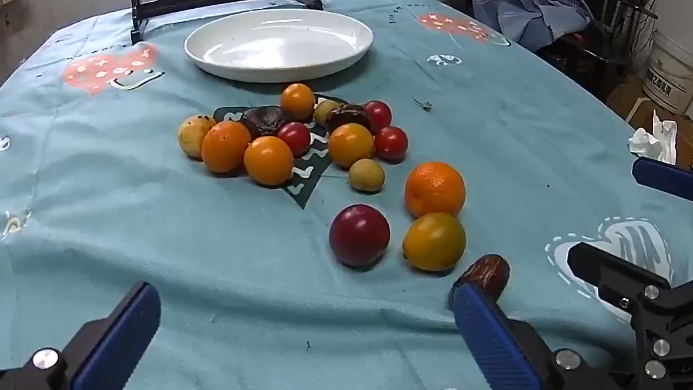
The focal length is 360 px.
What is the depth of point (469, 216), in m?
0.255
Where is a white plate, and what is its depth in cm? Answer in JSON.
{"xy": [272, 43], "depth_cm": 49.6}
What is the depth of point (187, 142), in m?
0.300
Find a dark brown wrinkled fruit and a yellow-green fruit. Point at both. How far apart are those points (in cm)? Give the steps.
Dark brown wrinkled fruit: pixel (347, 113), depth: about 30.2 cm
Yellow-green fruit: pixel (190, 134), depth: about 29.9 cm
Gap across the image: about 13.6 cm
Depth gap = 30.2 - 29.9 = 0.3 cm
Total distance = sqrt(gap across the image^2 + depth gap^2) = sqrt(13.6^2 + 0.3^2) = 13.6 cm
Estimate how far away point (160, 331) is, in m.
0.188
